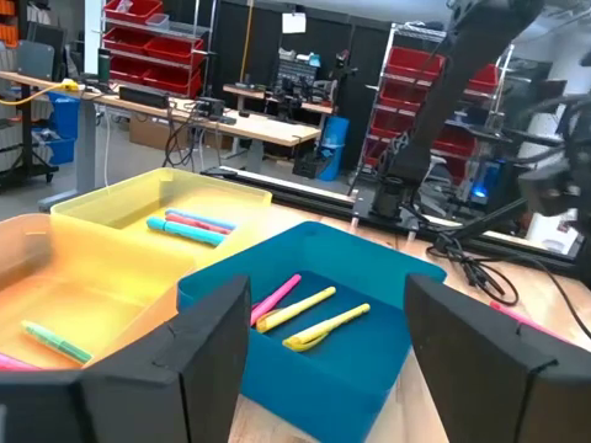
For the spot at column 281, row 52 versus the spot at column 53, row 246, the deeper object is the spot at column 281, row 52.
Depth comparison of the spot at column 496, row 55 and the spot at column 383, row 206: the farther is the spot at column 383, row 206.
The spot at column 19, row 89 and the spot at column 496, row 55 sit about 294 cm from each other.
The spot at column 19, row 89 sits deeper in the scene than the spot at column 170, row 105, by 34 cm.
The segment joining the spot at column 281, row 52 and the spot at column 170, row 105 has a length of 298 cm.
